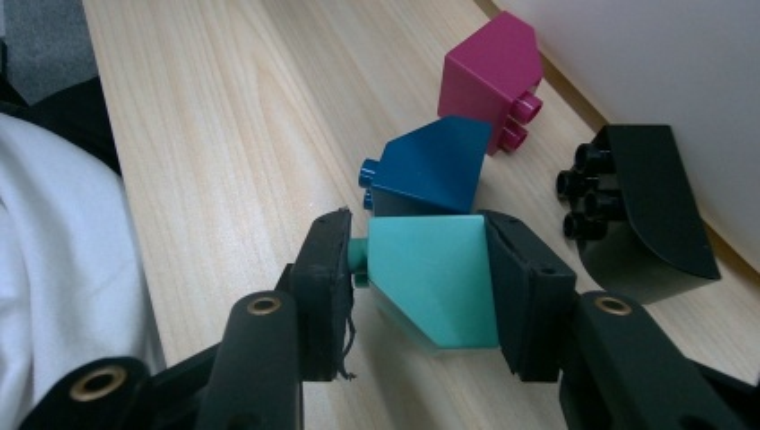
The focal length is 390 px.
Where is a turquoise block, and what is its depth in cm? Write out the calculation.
Location: (429, 271)
Edge pixels: (428, 218), (434, 343)
Size in the image = √((434 − 428)² + (343 − 218)²) = 125 px
Real size ≈ 2.5 cm
Depth = focal length × real size / size in the image = 390 × 2.5 / 125 = 7.8 cm
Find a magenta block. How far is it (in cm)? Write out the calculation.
Location: (492, 65)
Edge pixels: (456, 48), (536, 111)
Size in the image = √((536 − 456)² + (111 − 48)²) = 102 px
Real size ≈ 3.4 cm
Depth = focal length × real size / size in the image = 390 × 3.4 / 102 = 13.0 cm
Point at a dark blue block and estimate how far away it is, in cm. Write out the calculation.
Location: (420, 181)
Edge pixels: (362, 168), (480, 165)
Size in the image = √((480 − 362)² + (168 − 165)²) = 118 px
Real size ≈ 3.5 cm
Depth = focal length × real size / size in the image = 390 × 3.5 / 118 = 11.6 cm
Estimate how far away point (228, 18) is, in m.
0.189
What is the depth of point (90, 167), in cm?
18.5
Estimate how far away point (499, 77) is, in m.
0.125
